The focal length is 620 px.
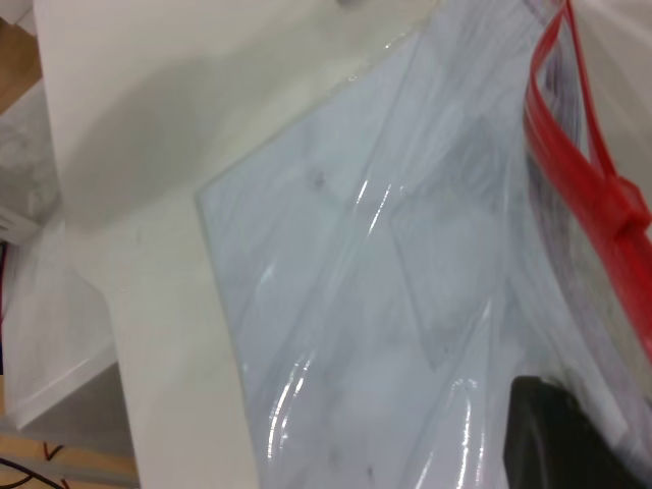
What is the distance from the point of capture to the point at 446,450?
0.874 feet

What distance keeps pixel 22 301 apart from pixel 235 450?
0.82 meters

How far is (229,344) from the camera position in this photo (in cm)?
33.2

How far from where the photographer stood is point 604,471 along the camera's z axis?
11.6 centimetres

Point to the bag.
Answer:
[356, 305]

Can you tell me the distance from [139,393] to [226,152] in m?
0.15

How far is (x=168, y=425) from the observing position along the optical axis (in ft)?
1.08

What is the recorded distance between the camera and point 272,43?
408 mm

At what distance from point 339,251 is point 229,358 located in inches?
3.25

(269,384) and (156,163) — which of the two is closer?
(269,384)

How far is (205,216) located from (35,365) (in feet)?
2.13

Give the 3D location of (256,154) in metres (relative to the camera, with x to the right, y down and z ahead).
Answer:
(-0.039, -0.058, 0.378)

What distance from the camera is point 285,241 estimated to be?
0.35m

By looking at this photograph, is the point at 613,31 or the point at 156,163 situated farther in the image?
the point at 156,163

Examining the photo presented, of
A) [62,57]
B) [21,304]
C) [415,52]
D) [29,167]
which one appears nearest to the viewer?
[415,52]

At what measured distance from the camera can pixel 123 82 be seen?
1.610 ft

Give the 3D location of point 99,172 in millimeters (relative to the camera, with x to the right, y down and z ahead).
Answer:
(-164, -57, 461)

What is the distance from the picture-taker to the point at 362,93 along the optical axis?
35.4 cm
